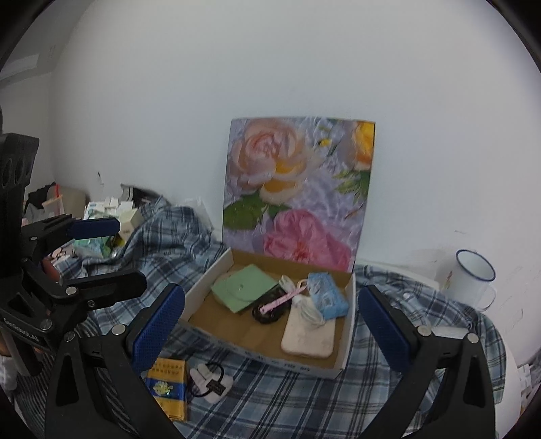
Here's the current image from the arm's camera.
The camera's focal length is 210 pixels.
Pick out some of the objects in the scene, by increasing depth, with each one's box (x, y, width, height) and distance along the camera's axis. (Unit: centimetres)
- white power bank: [281, 306, 54, 52]; 25.8 cm
- black cable: [252, 285, 39, 40]; 28.6 cm
- blue plastic packet: [307, 273, 42, 47]; 28.9 cm
- white cable: [278, 275, 47, 52]; 28.9 cm
- cardboard box: [180, 249, 176, 130]; 30.2 cm
- green pouch: [211, 264, 66, 49]; 32.0 cm
- pink hair clip: [259, 276, 48, 38]; 33.5 cm
- floral box lid: [223, 117, 152, 155]; 38.3 cm

